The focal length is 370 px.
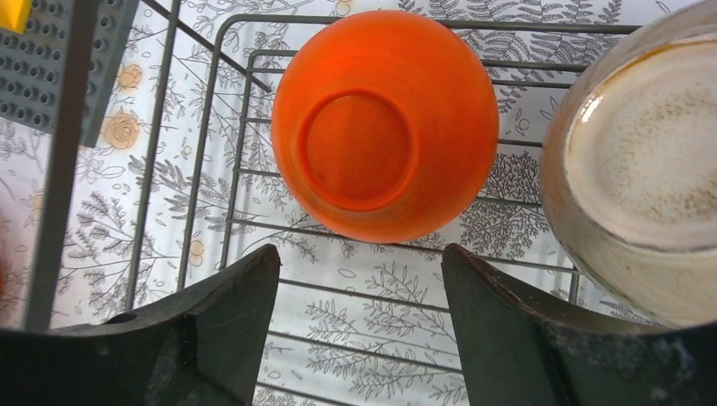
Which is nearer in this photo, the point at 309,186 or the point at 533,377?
the point at 533,377

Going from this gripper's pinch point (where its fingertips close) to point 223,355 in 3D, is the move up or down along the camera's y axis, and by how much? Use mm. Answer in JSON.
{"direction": "down", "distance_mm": 19}

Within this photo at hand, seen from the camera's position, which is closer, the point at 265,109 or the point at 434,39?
the point at 434,39

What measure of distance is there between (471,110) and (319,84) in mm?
60

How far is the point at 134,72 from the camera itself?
0.262 metres

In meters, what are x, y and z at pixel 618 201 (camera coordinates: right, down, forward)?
(0.076, -0.002, 0.107)

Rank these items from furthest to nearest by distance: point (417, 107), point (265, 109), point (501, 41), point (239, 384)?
point (265, 109)
point (501, 41)
point (417, 107)
point (239, 384)

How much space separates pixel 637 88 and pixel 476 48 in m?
0.124

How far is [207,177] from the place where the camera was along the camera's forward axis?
0.810ft

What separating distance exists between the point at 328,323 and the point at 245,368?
4.73 inches

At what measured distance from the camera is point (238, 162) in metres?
0.224

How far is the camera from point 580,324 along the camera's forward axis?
0.069m

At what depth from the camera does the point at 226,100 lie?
0.246 m

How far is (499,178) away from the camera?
209 mm

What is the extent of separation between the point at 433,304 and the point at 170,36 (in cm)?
19.3

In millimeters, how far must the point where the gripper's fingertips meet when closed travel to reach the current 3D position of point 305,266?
90

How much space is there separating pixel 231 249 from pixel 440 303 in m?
0.138

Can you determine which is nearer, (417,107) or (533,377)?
(533,377)

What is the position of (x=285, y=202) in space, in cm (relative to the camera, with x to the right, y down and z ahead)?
(-4.9, -0.3, 23.5)

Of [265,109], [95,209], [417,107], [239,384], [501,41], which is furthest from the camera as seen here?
[95,209]

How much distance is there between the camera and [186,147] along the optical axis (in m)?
0.251

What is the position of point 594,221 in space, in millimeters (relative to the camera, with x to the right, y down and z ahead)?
(70, 4, 109)

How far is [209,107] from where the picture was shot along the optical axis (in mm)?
191

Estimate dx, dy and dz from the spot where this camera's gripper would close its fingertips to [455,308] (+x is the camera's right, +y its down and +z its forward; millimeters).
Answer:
(34, 18, -18)

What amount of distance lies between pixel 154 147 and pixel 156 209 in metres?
0.106

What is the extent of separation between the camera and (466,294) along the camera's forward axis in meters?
0.116

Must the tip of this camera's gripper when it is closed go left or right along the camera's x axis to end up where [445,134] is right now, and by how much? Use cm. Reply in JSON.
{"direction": "right", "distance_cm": 3.2}
